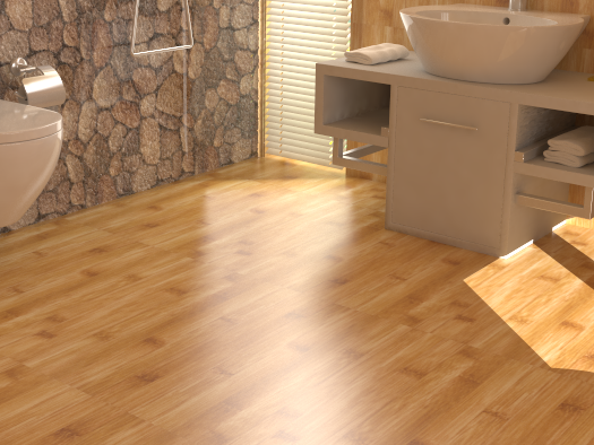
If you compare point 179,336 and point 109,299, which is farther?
point 109,299

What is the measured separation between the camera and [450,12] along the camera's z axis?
3605mm

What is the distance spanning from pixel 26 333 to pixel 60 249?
669 mm

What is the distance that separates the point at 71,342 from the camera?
2.71m

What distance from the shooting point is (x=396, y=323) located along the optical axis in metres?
2.87

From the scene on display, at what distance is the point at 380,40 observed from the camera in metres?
4.04

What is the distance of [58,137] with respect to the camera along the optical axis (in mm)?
2963

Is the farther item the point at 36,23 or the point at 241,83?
the point at 241,83

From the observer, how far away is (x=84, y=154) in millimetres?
3704

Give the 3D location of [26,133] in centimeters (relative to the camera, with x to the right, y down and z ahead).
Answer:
(-77, -25, 284)

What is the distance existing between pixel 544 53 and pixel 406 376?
4.18 ft

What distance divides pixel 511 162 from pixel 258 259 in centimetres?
89

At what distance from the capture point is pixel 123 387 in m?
2.48

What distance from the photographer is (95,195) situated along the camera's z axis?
380cm

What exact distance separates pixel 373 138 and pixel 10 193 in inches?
51.4

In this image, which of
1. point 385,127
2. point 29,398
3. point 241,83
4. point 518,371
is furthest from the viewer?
point 241,83

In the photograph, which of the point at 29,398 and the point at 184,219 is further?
the point at 184,219

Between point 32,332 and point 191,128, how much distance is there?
1.57 m

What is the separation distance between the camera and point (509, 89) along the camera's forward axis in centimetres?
323

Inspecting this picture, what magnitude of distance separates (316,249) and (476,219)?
55cm

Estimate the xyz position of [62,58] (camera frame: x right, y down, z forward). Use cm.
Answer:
(-83, -58, 352)

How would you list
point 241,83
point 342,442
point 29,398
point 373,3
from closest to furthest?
point 342,442 → point 29,398 → point 373,3 → point 241,83

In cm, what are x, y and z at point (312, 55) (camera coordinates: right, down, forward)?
(7, -72, 429)
